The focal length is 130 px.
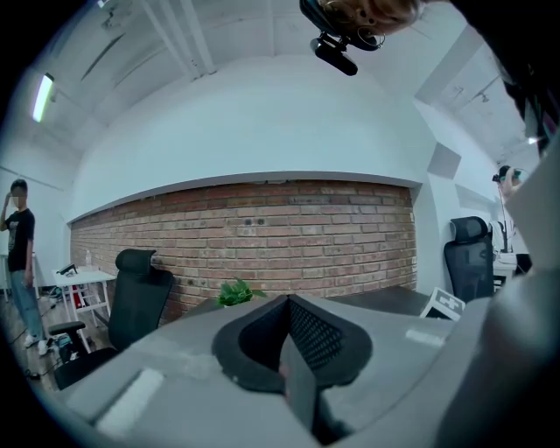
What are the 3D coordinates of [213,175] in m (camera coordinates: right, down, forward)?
(-0.348, -0.253, 0.608)

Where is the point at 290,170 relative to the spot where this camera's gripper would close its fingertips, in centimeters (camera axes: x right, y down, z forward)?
(3.5, -31.5, 49.3)

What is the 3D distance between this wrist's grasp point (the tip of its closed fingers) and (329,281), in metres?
0.66

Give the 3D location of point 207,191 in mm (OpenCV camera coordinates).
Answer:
(-462, -209, 745)

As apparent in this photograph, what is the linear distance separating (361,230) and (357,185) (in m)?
0.28

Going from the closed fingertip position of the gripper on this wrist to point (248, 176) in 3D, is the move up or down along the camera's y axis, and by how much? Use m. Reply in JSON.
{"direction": "up", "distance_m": 0.299}

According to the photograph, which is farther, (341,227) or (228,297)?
(341,227)

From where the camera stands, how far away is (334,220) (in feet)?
2.32

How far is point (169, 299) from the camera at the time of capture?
63.4cm

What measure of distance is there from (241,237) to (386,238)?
864mm

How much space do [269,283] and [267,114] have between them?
3.242 feet

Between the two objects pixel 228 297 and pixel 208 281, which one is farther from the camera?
pixel 208 281

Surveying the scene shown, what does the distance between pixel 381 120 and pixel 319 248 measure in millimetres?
1015

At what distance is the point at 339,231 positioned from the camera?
27.51 inches

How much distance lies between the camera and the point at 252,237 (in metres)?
0.70

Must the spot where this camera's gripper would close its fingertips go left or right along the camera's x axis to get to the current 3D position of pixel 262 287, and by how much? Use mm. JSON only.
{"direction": "left", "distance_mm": 110}

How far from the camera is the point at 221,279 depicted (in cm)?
66.5

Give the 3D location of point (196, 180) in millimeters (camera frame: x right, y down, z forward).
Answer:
(-463, -239, 622)

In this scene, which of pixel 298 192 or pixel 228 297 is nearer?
pixel 228 297

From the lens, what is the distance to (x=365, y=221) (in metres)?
0.70

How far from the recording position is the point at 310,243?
0.69 meters

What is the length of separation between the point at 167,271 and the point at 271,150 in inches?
35.63

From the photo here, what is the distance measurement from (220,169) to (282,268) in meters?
0.61

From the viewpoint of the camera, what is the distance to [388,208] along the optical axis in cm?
70.9

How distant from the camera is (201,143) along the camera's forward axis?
2.106 feet
